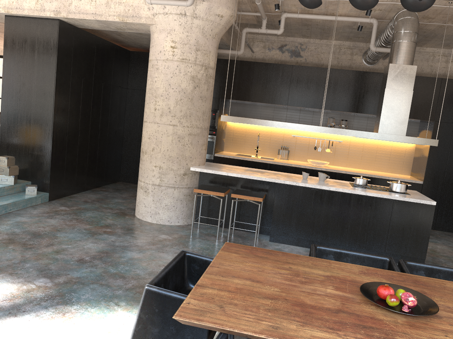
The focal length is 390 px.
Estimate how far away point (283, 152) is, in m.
9.259
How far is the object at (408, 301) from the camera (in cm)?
229.5
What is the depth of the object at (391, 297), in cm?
232.6
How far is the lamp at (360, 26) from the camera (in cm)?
696.3
